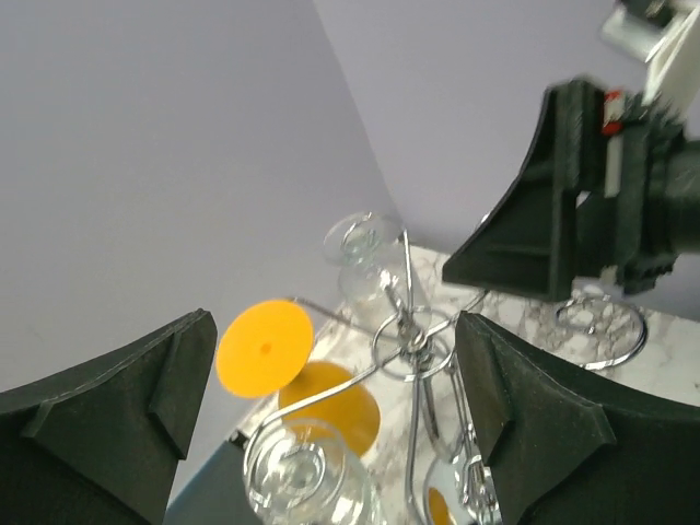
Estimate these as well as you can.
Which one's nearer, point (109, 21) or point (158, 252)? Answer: It looks like point (109, 21) is nearer.
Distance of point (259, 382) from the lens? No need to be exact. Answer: It's about 11 in away.
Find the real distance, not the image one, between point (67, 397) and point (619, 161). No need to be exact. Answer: Best guess: 9 in.
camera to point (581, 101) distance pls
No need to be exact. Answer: 7 in, roughly.
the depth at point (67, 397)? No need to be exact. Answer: The depth is 3 in.
